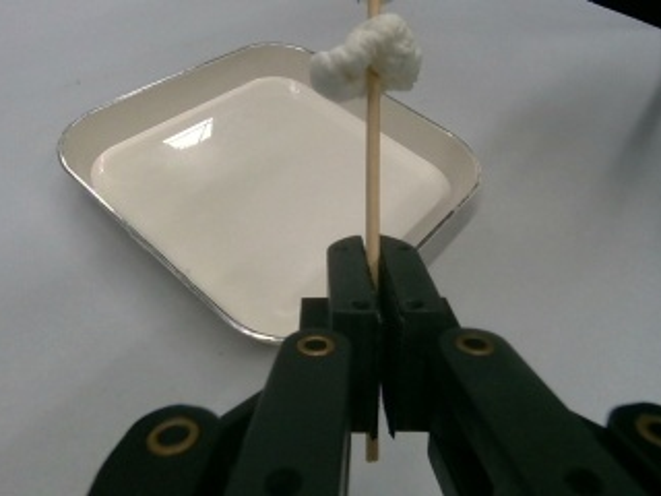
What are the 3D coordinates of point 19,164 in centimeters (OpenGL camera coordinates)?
(-13.9, 3.7, -19.6)

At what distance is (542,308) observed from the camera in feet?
0.634

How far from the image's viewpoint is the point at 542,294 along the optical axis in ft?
0.650

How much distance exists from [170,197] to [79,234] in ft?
0.129

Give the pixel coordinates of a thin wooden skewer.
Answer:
(372, 168)

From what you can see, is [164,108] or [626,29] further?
[626,29]

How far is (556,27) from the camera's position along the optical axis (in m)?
0.379

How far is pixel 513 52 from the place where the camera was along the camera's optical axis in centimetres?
33.9

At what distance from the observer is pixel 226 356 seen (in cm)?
15.8

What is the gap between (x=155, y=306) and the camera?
16.5cm

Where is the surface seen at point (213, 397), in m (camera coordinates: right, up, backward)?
(-0.039, -0.050, -0.148)

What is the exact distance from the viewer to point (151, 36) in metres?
0.276

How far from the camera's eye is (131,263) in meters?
0.175

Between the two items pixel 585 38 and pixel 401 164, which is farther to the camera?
pixel 585 38

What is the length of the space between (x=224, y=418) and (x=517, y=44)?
1.225ft

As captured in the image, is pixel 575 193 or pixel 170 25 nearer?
pixel 575 193

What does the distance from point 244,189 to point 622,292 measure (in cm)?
17.9

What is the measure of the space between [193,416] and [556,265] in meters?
0.195
